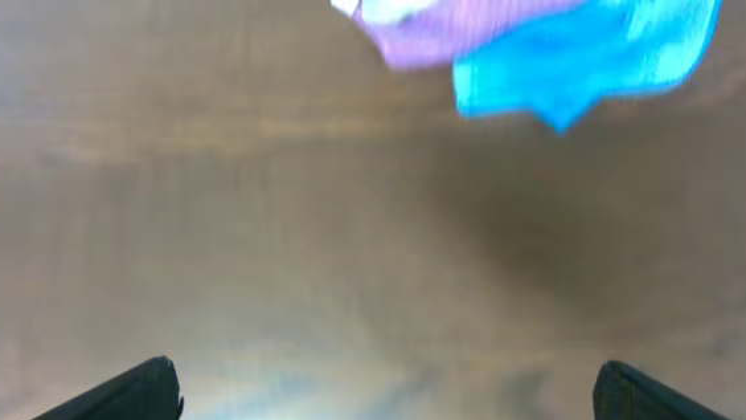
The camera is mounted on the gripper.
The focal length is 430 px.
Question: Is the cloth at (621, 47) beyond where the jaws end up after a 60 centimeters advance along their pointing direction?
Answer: Nope

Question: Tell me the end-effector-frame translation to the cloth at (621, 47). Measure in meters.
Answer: 0.171 meters right / 0.068 meters up / 0.264 meters forward

